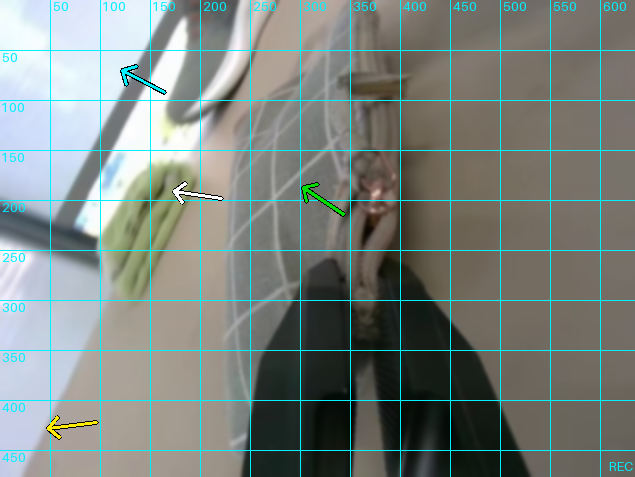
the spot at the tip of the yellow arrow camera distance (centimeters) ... 53.9
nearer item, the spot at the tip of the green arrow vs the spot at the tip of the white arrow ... spot at the tip of the green arrow
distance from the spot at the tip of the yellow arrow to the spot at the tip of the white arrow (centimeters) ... 39.3
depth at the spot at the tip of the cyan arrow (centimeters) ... 70.1
